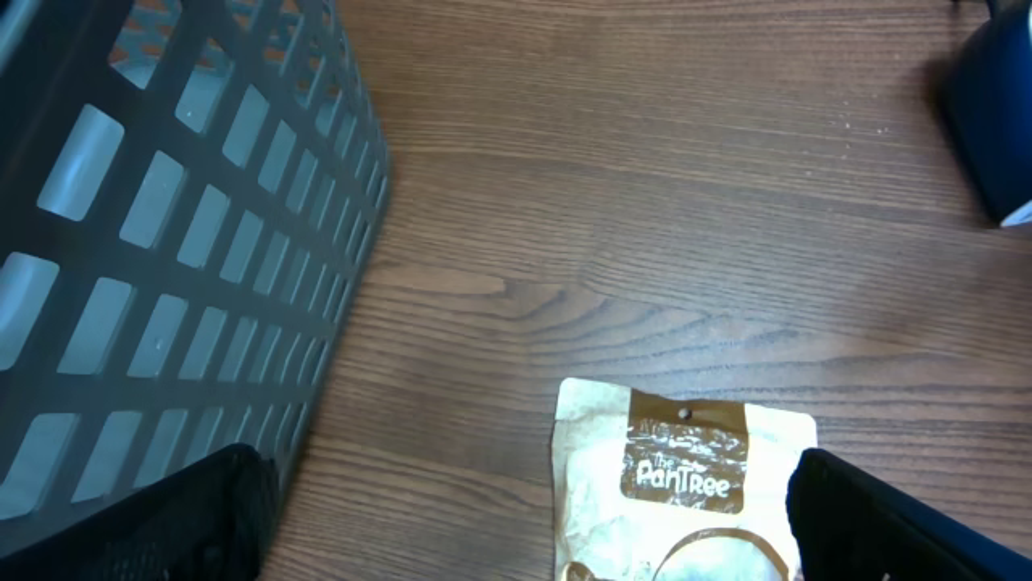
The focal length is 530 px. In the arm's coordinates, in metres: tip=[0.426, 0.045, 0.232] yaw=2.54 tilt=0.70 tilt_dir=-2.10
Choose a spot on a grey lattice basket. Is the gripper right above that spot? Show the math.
Grey lattice basket: pixel (195, 158)
Going straight down, the gripper lands at: (539, 439)
Offset right in the image ≈ -0.103 m
Offset up in the image ≈ 0.088 m
Image right, in the arm's axes = (cos(yaw), sin(yaw)) = (cos(2.54), sin(2.54)) = (-0.824, 0.566)
Image up, in the arm's axes = (-sin(yaw), cos(yaw)) = (-0.566, -0.824)
Move = offset right · image right + offset up · image up = -0.103 · (-0.824, 0.566) + 0.088 · (-0.566, -0.824) = (0.035, -0.131) m
New position = tip + move = (0.426, 0.045) + (0.035, -0.131) = (0.461, -0.086) m
Length of the move = √(0.035² + (-0.131)²) = 0.136 m
Lined up (within 0.02 m)? 0.136 ≥ 0.02, so no
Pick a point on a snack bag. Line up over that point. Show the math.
Snack bag: pixel (671, 468)
Going straight down, the gripper lands at: (539, 439)
Offset right in the image ≈ 0.080 m
Offset up in the image ≈ -0.017 m
Image right, in the arm's axes = (cos(yaw), sin(yaw)) = (cos(2.54), sin(2.54)) = (-0.824, 0.566)
Image up, in the arm's axes = (-sin(yaw), cos(yaw)) = (-0.566, -0.824)
Move = offset right · image right + offset up · image up = 0.080 · (-0.824, 0.566) + (-0.017) · (-0.566, -0.824) = (-0.056, 0.059) m
New position = tip + move = (0.426, 0.045) + (-0.056, 0.059) = (0.370, 0.104) m
Length of the move = √((-0.056)² + 0.059²) = 0.081 m
Lined up before the move (within 0.02 m)? 0.081 ≥ 0.02, so no
